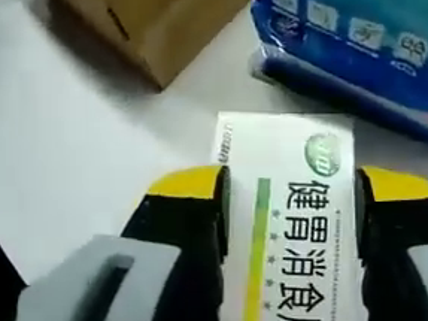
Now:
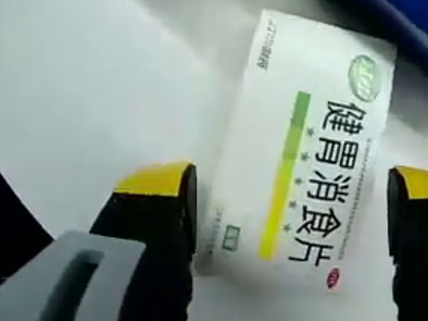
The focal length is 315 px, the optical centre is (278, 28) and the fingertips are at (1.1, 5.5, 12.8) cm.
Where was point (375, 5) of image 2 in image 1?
[335, 87]
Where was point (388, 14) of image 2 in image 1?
[350, 91]
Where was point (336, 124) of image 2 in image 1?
[301, 202]
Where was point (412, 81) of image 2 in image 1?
[398, 148]
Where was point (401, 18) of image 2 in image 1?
[361, 91]
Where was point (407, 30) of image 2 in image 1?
[372, 101]
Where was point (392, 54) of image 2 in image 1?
[349, 126]
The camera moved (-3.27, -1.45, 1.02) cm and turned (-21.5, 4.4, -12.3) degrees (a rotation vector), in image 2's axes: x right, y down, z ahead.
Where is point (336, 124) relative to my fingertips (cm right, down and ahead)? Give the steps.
In image 1: (301, 202)
Lens distortion: noticeable, but triangulation still works here
With the camera's turn undone = (301, 202) rotated by (21.5, -4.4, 12.3) degrees = (254, 68)
Shift in x = 254 − 336 = -82 px
Pixels from centre = 254 − 278 = -24 px
Depth = (focal length × move right − pixels from centre × move ahead) ÷ shift = (315 × (-3.27) − (-24) × 1.02) ÷ (-82) = (-1030.05 − (-24.48)) ÷ (-82) = -1005.57 ÷ (-82) = 12.3 cm
Right of the camera ≈ 2.4 cm
Down from the camera ≈ 3.9 cm
Offset = (right, down, depth) − fingertips = (2.4, 3.9, 12.3) − (1.1, 5.5, 12.8) = (1.3, -1.6, -0.5) cm
Would closing now pinch that exact spot? maybe
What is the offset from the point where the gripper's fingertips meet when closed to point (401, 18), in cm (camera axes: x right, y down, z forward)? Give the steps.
In image 1: (361, 91)
Lens distortion: too large to triangulate
Depth ≈ 14.0 cm
Right of the camera ≈ 5.8 cm
Down from the camera ≈ -0.5 cm
Offset = (right, down, depth) − fingertips = (5.8, -0.5, 14.0) − (1.1, 5.5, 12.8) = (4.7, -6.0, 1.2) cm
Would closing now pinch that exact spot? no
